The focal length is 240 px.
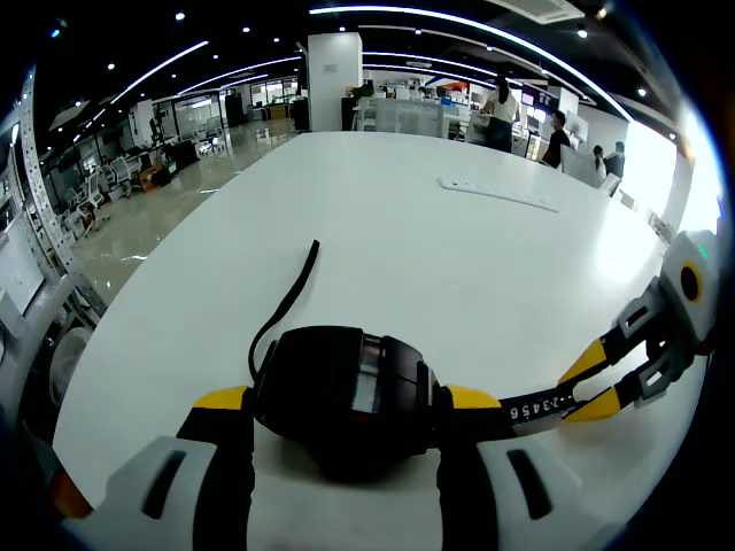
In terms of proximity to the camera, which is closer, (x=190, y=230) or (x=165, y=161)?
(x=190, y=230)

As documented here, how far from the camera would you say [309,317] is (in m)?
0.199

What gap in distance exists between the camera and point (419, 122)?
4.334 feet

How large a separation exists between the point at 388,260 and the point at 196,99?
6.558m

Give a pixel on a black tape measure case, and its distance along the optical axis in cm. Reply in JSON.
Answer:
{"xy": [345, 389], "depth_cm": 7.5}

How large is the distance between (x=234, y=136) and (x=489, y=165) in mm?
5834

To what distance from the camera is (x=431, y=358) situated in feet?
0.561

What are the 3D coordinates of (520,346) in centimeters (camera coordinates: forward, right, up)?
(17.3, 14.3, -5.9)

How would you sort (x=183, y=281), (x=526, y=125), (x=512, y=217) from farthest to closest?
(x=526, y=125), (x=512, y=217), (x=183, y=281)

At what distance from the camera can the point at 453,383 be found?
0.508ft

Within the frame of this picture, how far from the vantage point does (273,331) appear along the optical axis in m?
0.187

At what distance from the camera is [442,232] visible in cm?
29.7

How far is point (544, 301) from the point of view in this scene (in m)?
0.210

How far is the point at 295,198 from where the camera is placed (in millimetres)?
368

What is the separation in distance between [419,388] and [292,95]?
6.716 meters

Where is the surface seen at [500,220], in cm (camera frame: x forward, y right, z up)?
(33.3, 22.6, 9.3)

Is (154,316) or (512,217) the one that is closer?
(154,316)

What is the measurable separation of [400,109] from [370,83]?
4.792m
